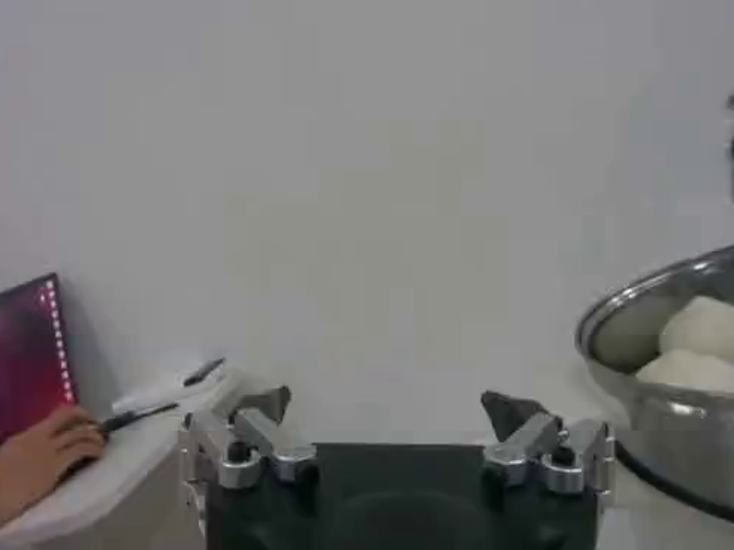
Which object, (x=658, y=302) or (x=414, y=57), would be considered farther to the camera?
(x=414, y=57)

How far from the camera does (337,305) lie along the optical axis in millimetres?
735

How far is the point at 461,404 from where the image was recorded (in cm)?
72.4

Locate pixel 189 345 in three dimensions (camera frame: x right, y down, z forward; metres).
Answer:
(-0.286, 0.114, 0.789)

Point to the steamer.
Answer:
(725, 389)

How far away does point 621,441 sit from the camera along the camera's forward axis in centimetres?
32.1

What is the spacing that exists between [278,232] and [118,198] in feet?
0.89

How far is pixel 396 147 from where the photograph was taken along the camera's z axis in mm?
680

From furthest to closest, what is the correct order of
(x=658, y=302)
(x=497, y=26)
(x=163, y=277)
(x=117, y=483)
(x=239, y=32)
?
(x=163, y=277) → (x=239, y=32) → (x=497, y=26) → (x=117, y=483) → (x=658, y=302)

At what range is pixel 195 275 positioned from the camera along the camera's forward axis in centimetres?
76.9

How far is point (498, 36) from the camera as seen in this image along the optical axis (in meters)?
0.63

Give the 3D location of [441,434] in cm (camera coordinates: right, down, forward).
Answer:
(11.2, 23.8, 73.7)

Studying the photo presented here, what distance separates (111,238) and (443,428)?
601mm

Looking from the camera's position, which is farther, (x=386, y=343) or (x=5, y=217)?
(x=5, y=217)

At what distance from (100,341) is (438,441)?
0.58m

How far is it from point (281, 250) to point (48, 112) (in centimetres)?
43.9

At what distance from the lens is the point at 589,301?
66.9cm

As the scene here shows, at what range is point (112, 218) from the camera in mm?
781
